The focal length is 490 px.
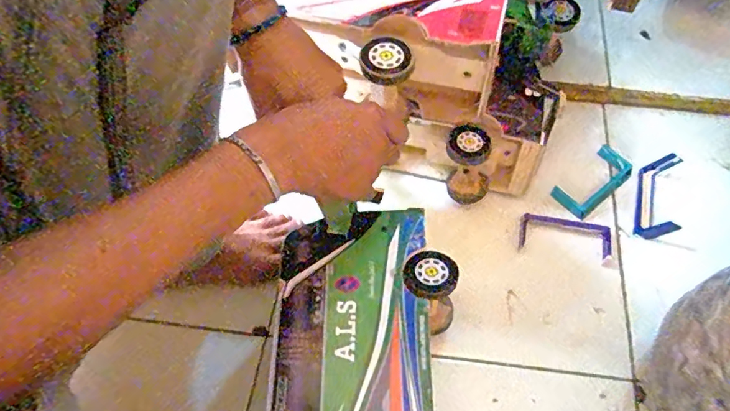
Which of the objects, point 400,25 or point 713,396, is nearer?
point 713,396

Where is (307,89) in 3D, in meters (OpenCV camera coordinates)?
(-0.047, -0.096, 0.421)

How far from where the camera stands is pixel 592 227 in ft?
1.927

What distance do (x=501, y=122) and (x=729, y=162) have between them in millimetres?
343

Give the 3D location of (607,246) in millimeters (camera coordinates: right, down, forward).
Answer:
(293, 50, 575)

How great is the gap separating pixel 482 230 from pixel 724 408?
303 mm

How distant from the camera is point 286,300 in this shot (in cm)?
45.3

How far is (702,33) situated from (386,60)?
0.584m

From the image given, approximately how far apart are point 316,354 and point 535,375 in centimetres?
24.5

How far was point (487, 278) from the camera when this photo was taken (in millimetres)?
566

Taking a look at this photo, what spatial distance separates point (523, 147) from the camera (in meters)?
0.540

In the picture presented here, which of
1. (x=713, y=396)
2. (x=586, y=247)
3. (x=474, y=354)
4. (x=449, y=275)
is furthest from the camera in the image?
(x=586, y=247)

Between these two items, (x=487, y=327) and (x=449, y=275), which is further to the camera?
(x=487, y=327)

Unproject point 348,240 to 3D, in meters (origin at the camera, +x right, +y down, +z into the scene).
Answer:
(-0.015, 0.034, 0.478)

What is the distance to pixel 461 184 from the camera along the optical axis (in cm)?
61.0

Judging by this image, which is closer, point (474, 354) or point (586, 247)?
point (474, 354)

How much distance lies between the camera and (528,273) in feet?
1.856

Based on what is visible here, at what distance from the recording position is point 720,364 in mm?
353

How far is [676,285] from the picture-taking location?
0.544m

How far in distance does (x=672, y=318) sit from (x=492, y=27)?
1.056 ft

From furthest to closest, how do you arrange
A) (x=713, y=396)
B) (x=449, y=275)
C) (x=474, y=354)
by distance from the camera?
(x=474, y=354) > (x=449, y=275) > (x=713, y=396)

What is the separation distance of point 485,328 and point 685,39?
0.565 m

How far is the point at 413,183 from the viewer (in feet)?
2.074
